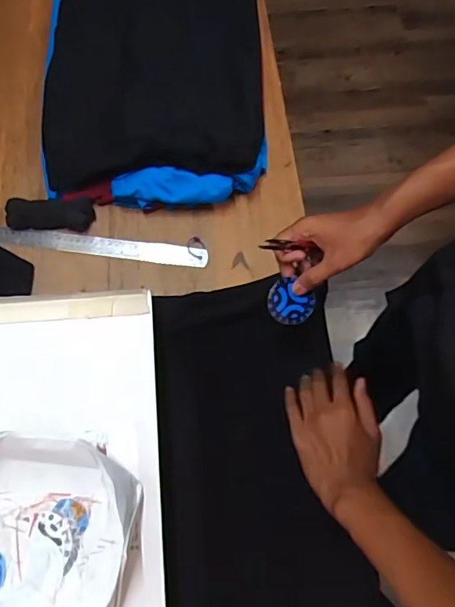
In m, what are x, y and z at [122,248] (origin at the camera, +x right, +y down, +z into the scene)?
(-0.160, -0.091, 0.718)

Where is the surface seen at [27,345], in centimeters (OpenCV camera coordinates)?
(-21.6, 3.9, 51.7)

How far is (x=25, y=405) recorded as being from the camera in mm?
504

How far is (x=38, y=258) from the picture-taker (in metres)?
0.713

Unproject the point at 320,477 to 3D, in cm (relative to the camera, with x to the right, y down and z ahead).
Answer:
(9.5, 17.5, 55.2)

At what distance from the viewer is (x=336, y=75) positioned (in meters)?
1.745

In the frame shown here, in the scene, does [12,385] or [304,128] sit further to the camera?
[304,128]

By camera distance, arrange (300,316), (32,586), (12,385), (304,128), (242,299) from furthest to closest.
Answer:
(304,128) > (242,299) > (300,316) > (12,385) > (32,586)

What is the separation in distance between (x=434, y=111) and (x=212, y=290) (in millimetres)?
1533

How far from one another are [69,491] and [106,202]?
41.9 centimetres

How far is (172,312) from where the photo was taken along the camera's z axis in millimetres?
635

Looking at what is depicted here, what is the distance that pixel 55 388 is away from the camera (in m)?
0.511

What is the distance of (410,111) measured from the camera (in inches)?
69.89

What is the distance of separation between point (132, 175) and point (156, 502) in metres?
0.435

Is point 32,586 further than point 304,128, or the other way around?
point 304,128

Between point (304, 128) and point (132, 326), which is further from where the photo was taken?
point (304, 128)

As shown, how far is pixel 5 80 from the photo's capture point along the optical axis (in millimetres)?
781

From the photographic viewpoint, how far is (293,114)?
5.479ft

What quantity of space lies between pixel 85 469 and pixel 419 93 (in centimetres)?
183.4

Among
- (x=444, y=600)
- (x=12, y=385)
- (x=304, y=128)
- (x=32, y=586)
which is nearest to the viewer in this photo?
(x=444, y=600)

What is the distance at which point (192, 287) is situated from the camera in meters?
0.704

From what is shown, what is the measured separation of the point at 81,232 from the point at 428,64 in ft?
5.493

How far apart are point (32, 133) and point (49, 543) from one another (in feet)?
1.986
